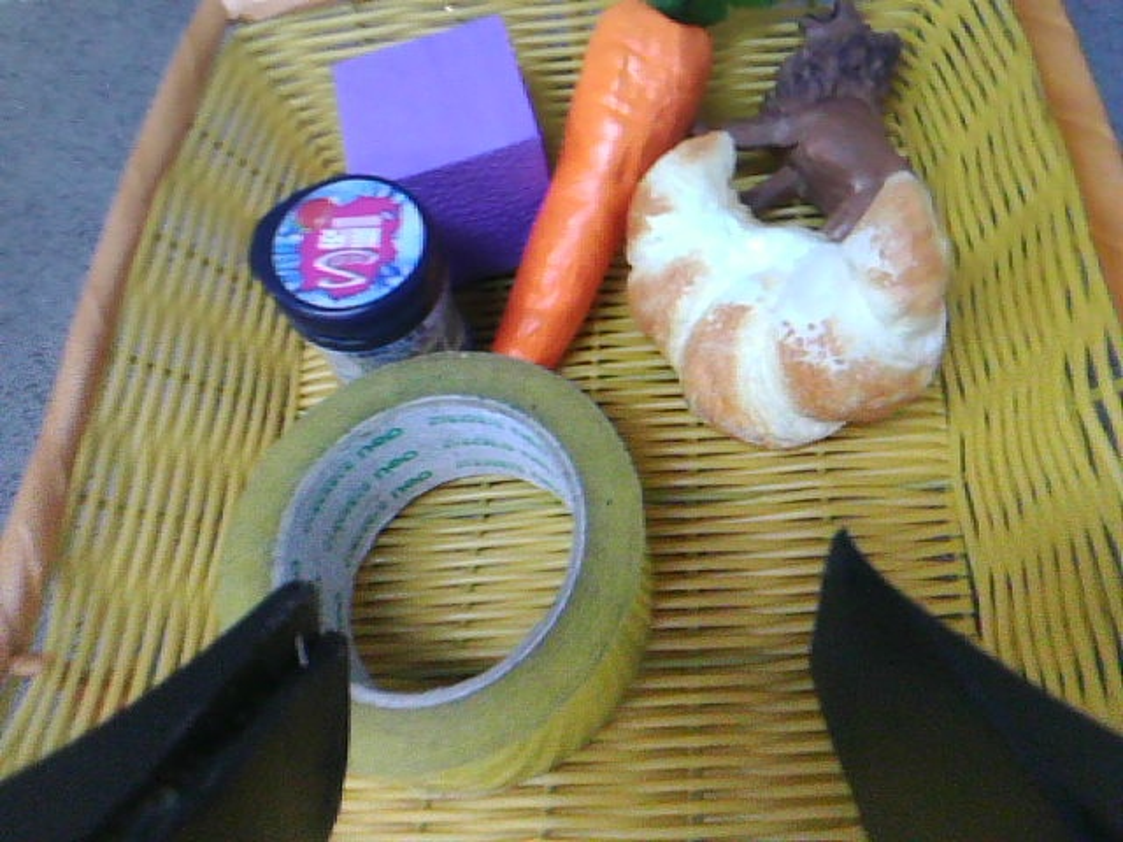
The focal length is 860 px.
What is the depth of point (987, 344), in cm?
25.1
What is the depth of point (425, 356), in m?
0.253
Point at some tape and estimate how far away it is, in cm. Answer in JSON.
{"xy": [434, 420], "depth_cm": 25.1}
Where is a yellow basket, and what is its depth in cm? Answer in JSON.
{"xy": [985, 495], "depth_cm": 24.6}
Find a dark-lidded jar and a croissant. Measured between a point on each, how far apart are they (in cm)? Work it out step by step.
Dark-lidded jar: pixel (348, 258), depth ≈ 23.5 cm
Croissant: pixel (797, 332), depth ≈ 22.7 cm
Gap in the image plane ≈ 12.1 cm
Depth gap = 23.5 - 22.7 = 0.8 cm
Distance = sqrt(gap in the image plane^2 + depth gap^2) = sqrt(12.1^2 + 0.8^2) = 12.1 cm
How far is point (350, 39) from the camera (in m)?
0.314
